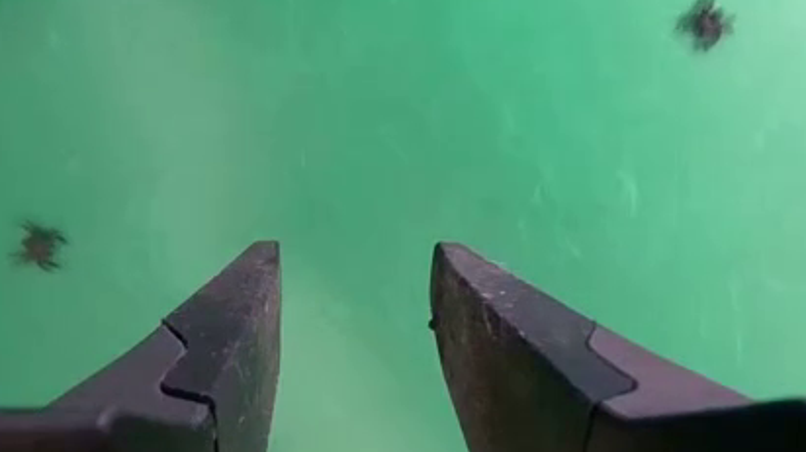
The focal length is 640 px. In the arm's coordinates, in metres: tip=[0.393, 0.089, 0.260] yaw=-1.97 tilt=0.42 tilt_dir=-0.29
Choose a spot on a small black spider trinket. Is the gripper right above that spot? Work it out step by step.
Small black spider trinket: pixel (44, 241)
Spot straight below the gripper: (355, 234)
Error right in the image ≈ -0.180 m
Error up in the image ≈ -0.004 m
Image right, in the arm's axes = (cos(yaw), sin(yaw)) = (cos(-1.97), sin(-1.97)) = (-0.389, -0.921)
Image up, in the arm's axes = (-sin(yaw), cos(yaw)) = (0.921, -0.389)
Move = error right × image right + error up × image up = -0.180 × (-0.389, -0.921) + (-0.004) × (0.921, -0.389) = (0.066, 0.167) m
New position = tip + move = (0.393, 0.089) + (0.066, 0.167) = (0.459, 0.256) m
Length of the move = √(0.066² + 0.167²) = 0.180 m
Lined up (within 0.02 m)? 0.180 ≥ 0.02, so no
